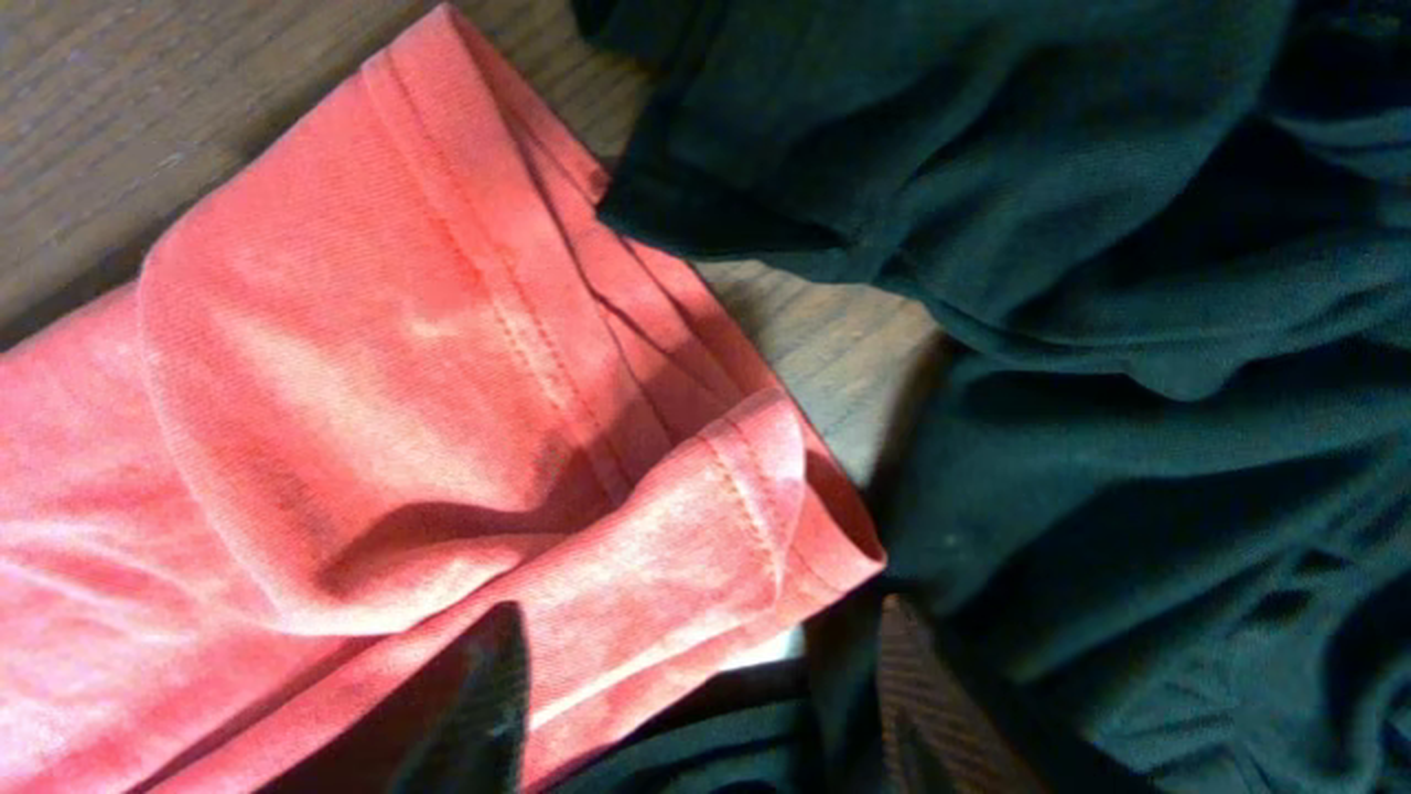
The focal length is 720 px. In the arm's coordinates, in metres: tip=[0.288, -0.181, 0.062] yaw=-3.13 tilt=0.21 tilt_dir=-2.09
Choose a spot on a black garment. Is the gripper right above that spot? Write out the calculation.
Black garment: at (1110, 173)
Spot straight below the gripper: (673, 506)
Offset right in the picture: about 0.078 m
Offset up in the picture: about 0.064 m
Picture right, in the arm's axes = (cos(yaw), sin(yaw)) = (cos(-3.13), sin(-3.13)) = (-1.000, -0.012)
Picture up, in the arm's axes = (-sin(yaw), cos(yaw)) = (0.012, -1.000)
Move = offset right * picture right + offset up * picture up = 0.078 * (-1.000, -0.012) + 0.064 * (0.012, -1.000) = (-0.077, -0.065) m
New position = tip + move = (0.288, -0.181) + (-0.077, -0.065) = (0.211, -0.246) m
Length of the move = sqrt((-0.077)^2 + (-0.065)^2) = 0.101 m
Lined up (within 0.02 m)? 0.101 >= 0.02, so no
